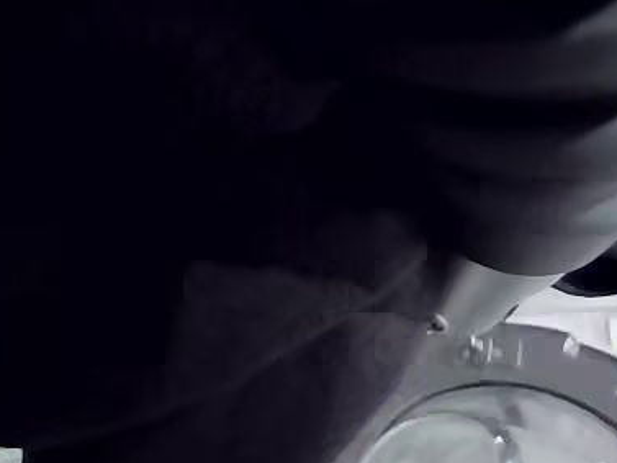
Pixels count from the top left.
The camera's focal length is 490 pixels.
In this photo, of the spot at pixel (x=539, y=339) and the spot at pixel (x=616, y=414), the one closer to the camera is the spot at pixel (x=616, y=414).
In the comparison between the spot at pixel (x=593, y=454) and the spot at pixel (x=478, y=380), the closer to the camera is the spot at pixel (x=593, y=454).
Between the spot at pixel (x=486, y=211) and the spot at pixel (x=427, y=383), the greater distance from the camera belongs to the spot at pixel (x=427, y=383).
The spot at pixel (x=558, y=228) lies at a distance from the spot at pixel (x=478, y=380) of about 53.9 centimetres.
The distance between the lens and the spot at pixel (x=558, y=228) is 7.8 centimetres.
The straight-line distance between the spot at pixel (x=593, y=454) and the spot at pixel (x=616, y=414) is 4.3 centimetres.
Between the spot at pixel (x=539, y=339) and the spot at pixel (x=427, y=383), the distance is 13.5 centimetres.
